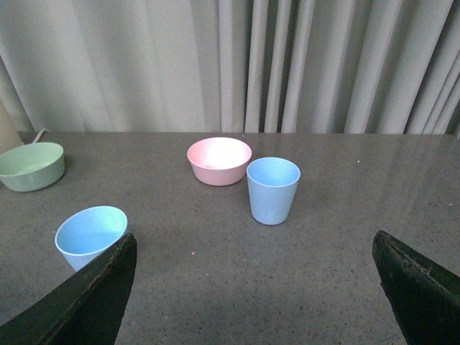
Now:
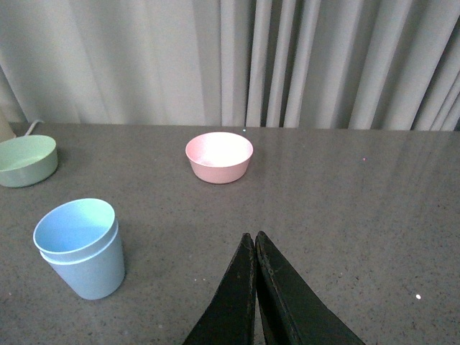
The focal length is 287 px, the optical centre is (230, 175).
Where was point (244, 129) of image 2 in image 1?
[242, 134]
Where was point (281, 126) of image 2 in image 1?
[278, 132]
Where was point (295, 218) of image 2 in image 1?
[293, 217]
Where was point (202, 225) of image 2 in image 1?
[204, 224]
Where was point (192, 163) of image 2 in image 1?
[194, 167]
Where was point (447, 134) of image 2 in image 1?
[438, 137]
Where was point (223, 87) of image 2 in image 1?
[223, 94]
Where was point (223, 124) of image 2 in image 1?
[223, 130]
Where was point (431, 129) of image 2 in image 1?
[423, 132]
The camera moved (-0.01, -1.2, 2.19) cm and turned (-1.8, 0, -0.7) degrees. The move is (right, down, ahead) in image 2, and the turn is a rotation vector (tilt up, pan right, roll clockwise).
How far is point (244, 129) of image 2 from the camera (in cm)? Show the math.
In image 1: (242, 134)
Lens distortion: small
Corrected for the turn = (242, 134) rotated by (1.8, 0, 0.7) degrees = (243, 125)
Shift in y = 125 - 129 = -4 px, too small to triangulate
Depth by eye ~ 68.8 cm
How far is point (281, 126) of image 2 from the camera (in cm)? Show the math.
In image 1: (278, 132)
Lens distortion: small
Corrected for the turn = (278, 132) rotated by (1.8, 0, 0.7) degrees = (279, 123)
Shift in y = 123 - 126 = -3 px, too small to triangulate
Depth by eye ~ 70.9 cm
